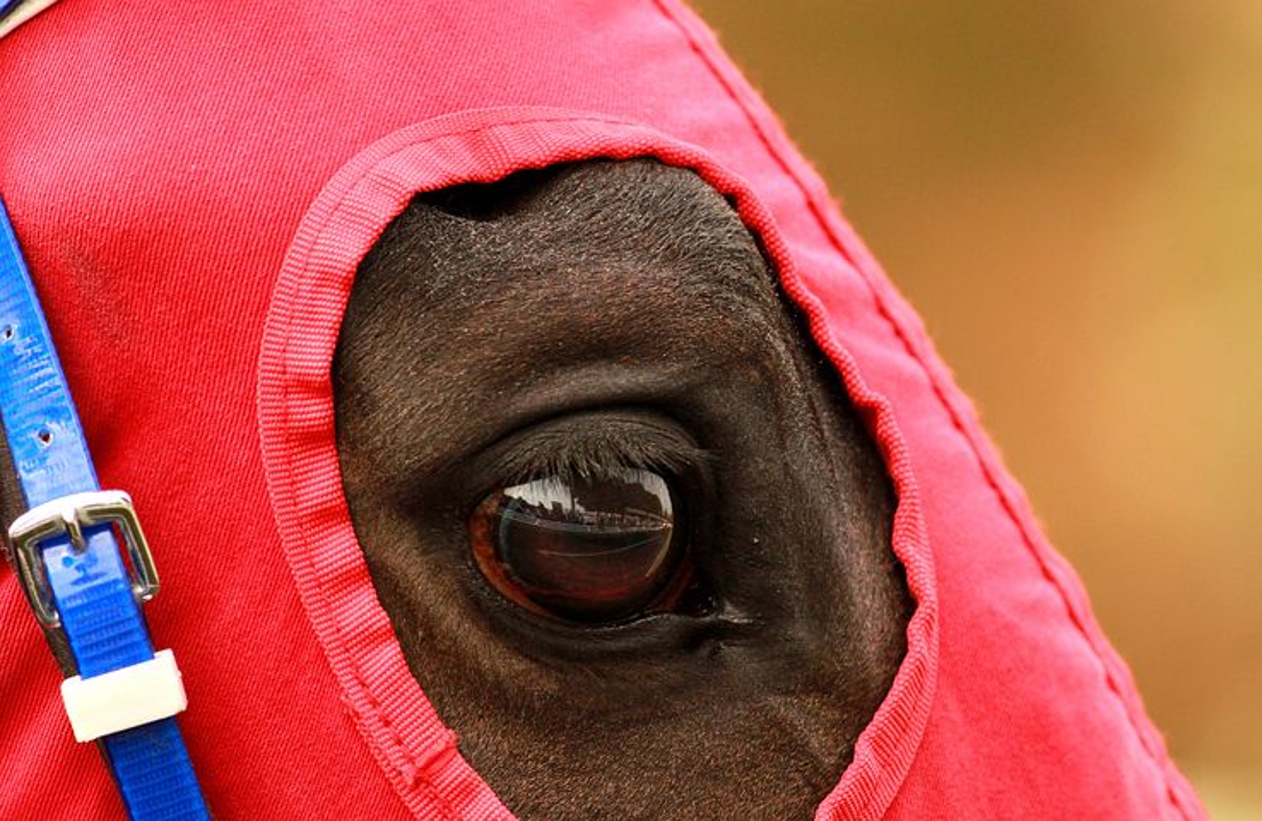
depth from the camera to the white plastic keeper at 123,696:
19.9 in.
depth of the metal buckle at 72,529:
19.8 in.
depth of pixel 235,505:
20.6 in.
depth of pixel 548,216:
21.0 in.
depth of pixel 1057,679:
23.1 in.
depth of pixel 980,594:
22.9 in.
